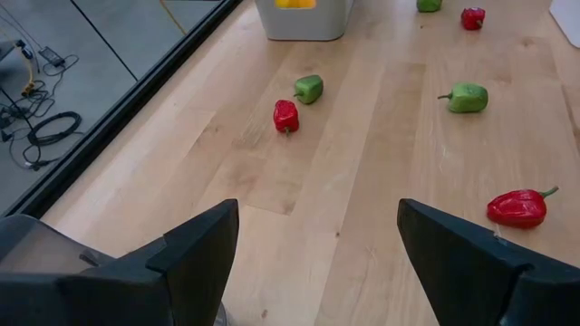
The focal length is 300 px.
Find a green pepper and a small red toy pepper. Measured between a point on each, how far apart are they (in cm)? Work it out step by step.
Green pepper: at (468, 98), depth ≈ 30.0 cm
Small red toy pepper: at (474, 14), depth ≈ 39.6 cm
Offset in the image plane ≈ 15.3 cm
Depth offset = 39.6 - 30.0 = 9.6 cm
Straight-line distance = √(offset in the image plane² + depth offset²) = √(15.3² + 9.6²) = 18.1 cm
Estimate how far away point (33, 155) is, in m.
1.692
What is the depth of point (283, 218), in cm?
26.6
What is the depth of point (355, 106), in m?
0.345
